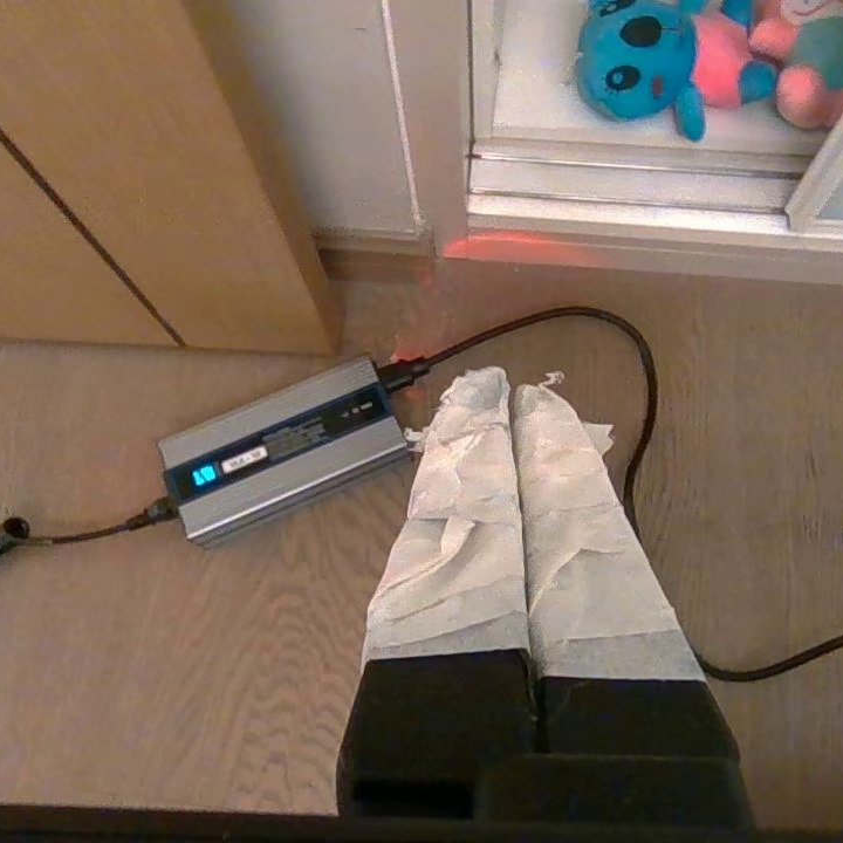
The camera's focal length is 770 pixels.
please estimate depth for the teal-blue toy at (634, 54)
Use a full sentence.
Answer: The z-distance from the camera to the teal-blue toy at (634, 54) is 71.2 centimetres.
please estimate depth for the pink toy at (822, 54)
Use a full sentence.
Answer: The z-distance from the camera to the pink toy at (822, 54) is 70.9 centimetres.
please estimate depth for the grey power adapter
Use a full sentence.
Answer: The z-distance from the camera to the grey power adapter is 71.8 centimetres.
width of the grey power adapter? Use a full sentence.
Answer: The real width of the grey power adapter is roughly 10.8 centimetres.
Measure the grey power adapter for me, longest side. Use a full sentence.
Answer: The actual length of the grey power adapter is close to 22.0 centimetres.
